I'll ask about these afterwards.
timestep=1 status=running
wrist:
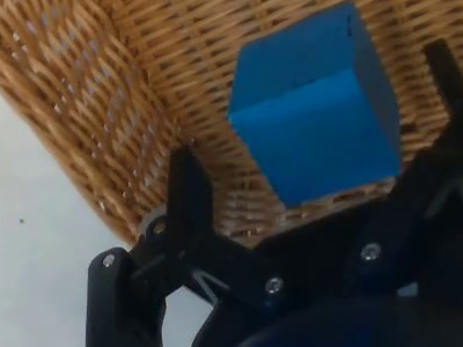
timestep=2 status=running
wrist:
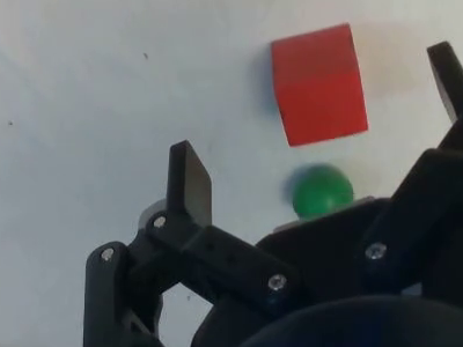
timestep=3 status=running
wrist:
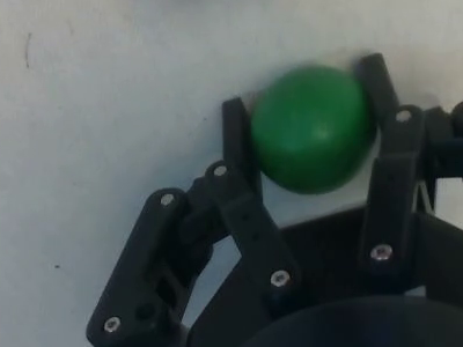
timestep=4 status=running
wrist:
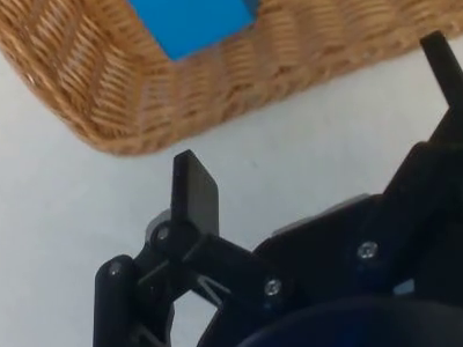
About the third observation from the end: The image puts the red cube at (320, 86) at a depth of 16.0 inches.
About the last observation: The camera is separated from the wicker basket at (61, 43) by 15.5 inches.
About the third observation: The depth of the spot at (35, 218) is 11.3 inches.
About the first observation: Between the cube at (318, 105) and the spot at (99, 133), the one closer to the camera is the cube at (318, 105).
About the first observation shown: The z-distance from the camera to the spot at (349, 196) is 12.2 inches.
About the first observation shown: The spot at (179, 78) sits 12.2 inches from the camera.
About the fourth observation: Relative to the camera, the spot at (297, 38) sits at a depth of 14.8 inches.
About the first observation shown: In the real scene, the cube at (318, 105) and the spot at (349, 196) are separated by 2.9 inches, point to point.
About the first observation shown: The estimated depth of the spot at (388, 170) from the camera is 10.3 inches.
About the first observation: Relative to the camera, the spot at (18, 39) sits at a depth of 10.5 inches.
